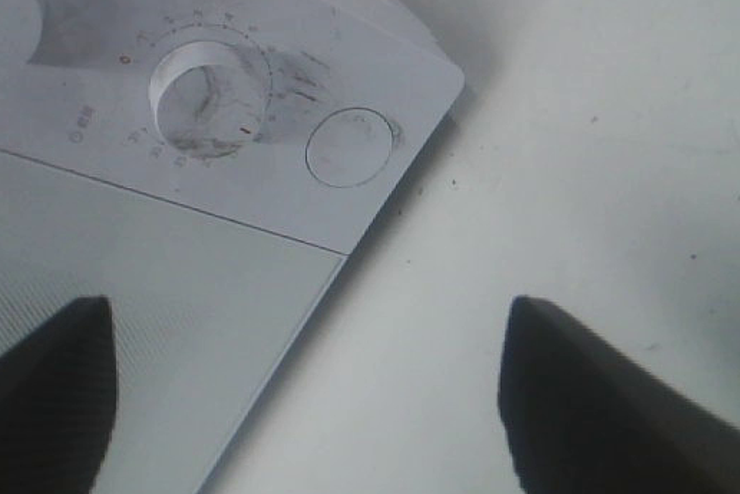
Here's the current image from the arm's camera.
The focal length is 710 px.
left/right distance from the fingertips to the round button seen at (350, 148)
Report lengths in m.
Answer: 0.020 meters to the right
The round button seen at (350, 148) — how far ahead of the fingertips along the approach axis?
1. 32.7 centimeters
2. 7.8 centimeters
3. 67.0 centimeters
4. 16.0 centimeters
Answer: 4
